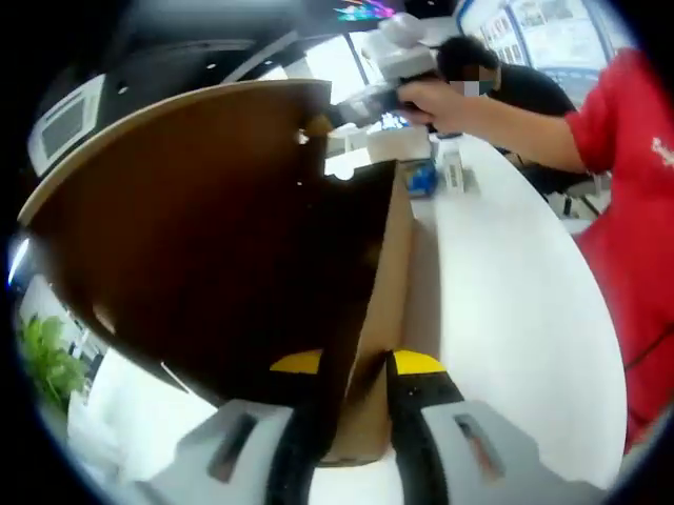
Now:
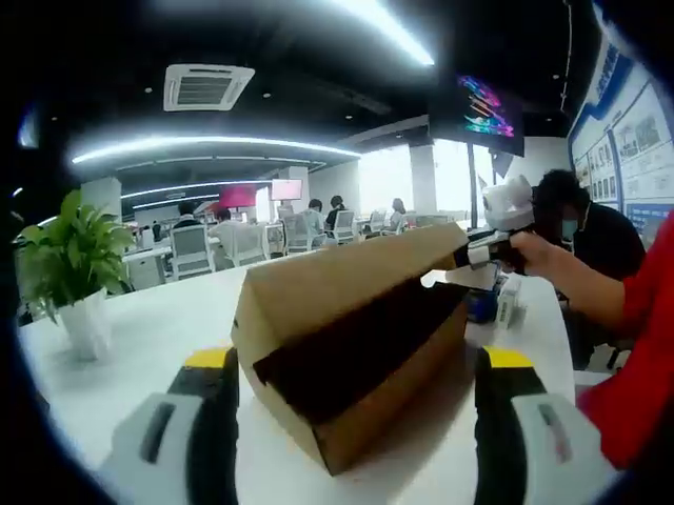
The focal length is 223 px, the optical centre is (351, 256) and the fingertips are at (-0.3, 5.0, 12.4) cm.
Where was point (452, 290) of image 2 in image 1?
[381, 170]
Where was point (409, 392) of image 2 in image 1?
[401, 308]
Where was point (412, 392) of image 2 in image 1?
[403, 306]
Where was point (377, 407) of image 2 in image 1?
[379, 349]
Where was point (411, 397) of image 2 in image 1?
[404, 312]
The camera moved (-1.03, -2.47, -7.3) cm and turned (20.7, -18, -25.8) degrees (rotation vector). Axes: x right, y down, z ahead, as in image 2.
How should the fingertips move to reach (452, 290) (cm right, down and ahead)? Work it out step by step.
Same point in image 1: (381, 170)
Lens distortion: too large to triangulate
Depth by eye ≈ 31.0 cm
Right of the camera ≈ 15.2 cm
Down from the camera ≈ 5.2 cm
From the fingertips = (right, down, depth) − fingertips = (15.2, 5.2, 31.0) − (-0.3, 5.0, 12.4) = (15.5, 0.2, 18.6) cm
Between the fingers? no
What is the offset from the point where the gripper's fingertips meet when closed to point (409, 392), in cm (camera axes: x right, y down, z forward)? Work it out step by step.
Same point in image 1: (401, 308)
Lens distortion: too large to triangulate
Depth by eye ≈ 20.4 cm
Right of the camera ≈ 6.3 cm
Down from the camera ≈ 14.9 cm
From the fingertips = (right, down, depth) − fingertips = (6.3, 14.9, 20.4) − (-0.3, 5.0, 12.4) = (6.6, 9.9, 8.0) cm
Between the fingers? no
